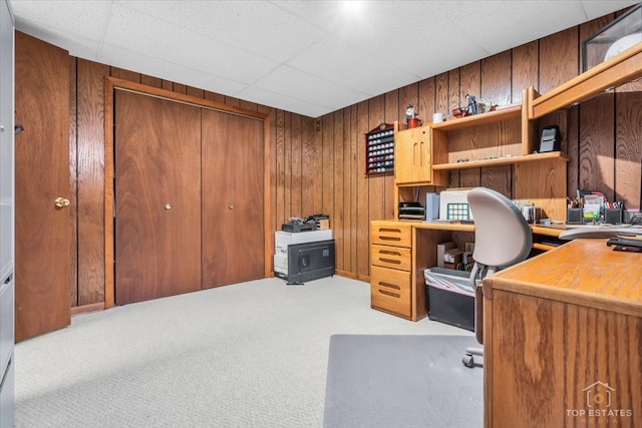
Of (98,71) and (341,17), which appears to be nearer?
(341,17)

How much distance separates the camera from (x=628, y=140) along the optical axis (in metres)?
2.10

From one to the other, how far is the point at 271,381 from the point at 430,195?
211 centimetres

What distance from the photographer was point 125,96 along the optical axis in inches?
121

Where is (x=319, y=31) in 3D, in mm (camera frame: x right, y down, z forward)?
(-12, -1411, 2371)

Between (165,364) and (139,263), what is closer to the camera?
(165,364)

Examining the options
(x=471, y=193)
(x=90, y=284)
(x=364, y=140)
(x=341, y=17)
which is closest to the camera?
(x=471, y=193)

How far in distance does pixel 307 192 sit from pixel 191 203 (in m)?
1.69

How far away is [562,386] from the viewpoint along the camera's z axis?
2.10 ft

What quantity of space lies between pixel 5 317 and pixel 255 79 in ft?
9.15

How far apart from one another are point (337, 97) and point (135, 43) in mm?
2144

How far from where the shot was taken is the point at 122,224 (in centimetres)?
307

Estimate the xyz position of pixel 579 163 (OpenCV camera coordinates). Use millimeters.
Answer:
(1945, -378, 2311)

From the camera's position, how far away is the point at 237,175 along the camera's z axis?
3859 millimetres

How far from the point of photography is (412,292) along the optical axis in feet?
8.50

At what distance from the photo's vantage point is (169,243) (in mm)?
3344

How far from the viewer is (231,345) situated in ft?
7.13

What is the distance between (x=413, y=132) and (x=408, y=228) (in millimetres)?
993

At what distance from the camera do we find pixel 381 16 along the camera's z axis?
219cm

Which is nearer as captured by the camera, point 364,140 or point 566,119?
point 566,119

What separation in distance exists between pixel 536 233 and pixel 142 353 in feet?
9.11

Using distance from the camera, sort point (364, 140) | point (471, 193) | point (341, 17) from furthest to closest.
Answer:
point (364, 140) > point (341, 17) > point (471, 193)

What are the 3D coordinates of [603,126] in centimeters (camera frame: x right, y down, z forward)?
(202, -63, 220)
